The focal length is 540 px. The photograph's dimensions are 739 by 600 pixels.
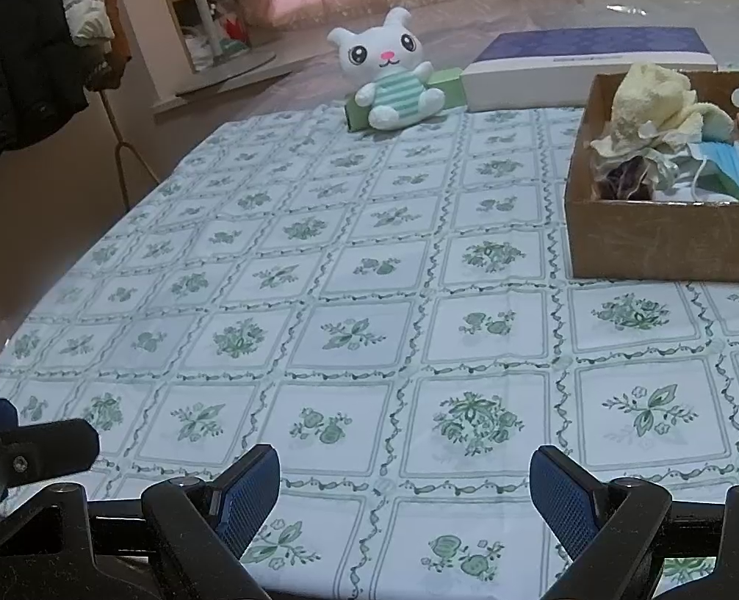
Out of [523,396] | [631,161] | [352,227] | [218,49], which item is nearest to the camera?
[523,396]

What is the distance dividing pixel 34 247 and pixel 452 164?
1.387 metres

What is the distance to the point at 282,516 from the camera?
294 millimetres

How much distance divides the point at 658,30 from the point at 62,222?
1655mm

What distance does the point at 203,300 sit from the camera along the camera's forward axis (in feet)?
1.659

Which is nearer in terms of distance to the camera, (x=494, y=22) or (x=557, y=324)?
(x=557, y=324)

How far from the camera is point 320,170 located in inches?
27.34

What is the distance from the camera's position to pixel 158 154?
6.296 feet

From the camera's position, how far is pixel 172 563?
6.7 centimetres

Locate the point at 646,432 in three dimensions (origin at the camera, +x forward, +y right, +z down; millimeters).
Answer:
(265, 150, 71)

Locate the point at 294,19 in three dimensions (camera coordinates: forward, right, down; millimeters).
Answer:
(2219, -346, -1252)

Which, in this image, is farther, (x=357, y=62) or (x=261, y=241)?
(x=357, y=62)

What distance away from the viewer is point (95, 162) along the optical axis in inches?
63.94

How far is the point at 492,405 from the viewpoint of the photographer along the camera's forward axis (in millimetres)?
315

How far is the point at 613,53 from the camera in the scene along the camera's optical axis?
65.2cm

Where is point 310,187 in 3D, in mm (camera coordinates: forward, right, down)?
(656, -72, -136)

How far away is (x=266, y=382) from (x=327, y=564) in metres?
0.158

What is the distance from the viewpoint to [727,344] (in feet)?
0.942

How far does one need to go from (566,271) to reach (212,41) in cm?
180.6

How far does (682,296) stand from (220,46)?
188.6 centimetres

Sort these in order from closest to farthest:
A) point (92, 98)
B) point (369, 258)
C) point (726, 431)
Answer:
point (726, 431) < point (369, 258) < point (92, 98)

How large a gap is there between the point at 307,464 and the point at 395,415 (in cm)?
6.2

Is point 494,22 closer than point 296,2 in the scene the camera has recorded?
Yes
